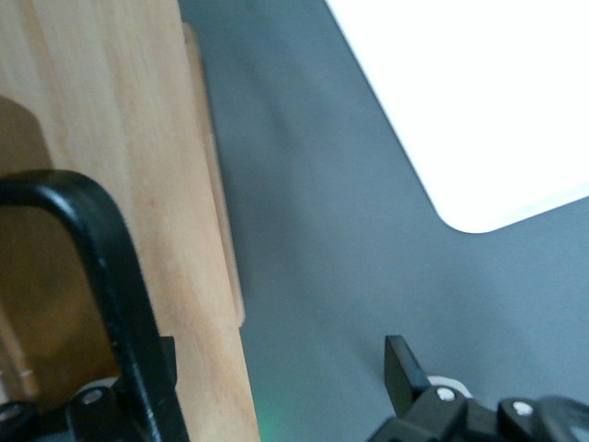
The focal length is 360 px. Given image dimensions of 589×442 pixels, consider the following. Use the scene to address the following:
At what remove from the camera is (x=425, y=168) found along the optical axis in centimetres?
32.5

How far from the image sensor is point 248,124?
0.370 metres

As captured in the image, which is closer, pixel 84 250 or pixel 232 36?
pixel 84 250

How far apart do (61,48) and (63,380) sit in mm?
108

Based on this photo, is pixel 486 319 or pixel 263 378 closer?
pixel 486 319

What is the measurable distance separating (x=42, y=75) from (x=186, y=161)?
64 mm

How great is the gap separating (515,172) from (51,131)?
330 millimetres

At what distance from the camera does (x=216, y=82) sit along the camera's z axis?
0.364m

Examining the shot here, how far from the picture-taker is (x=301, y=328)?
450 millimetres

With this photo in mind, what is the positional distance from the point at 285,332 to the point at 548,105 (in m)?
0.369

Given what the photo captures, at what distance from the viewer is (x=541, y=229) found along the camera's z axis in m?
0.318

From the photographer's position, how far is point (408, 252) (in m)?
0.367

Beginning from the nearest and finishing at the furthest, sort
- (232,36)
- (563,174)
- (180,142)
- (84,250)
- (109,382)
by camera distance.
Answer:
(84,250) → (109,382) → (180,142) → (563,174) → (232,36)

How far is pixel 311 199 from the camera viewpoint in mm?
379

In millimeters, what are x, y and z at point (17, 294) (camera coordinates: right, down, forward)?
(-86, 22, 107)

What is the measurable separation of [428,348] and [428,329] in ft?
0.088

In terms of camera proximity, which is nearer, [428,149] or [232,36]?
[428,149]

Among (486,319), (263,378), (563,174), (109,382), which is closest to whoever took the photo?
(109,382)

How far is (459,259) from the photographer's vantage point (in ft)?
1.154

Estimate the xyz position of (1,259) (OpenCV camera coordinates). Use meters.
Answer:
(-0.088, 0.011, 0.104)

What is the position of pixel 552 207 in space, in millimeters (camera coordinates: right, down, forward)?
(221, -12, 306)

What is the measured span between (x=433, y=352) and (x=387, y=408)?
11.3 centimetres

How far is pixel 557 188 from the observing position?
29.9 cm
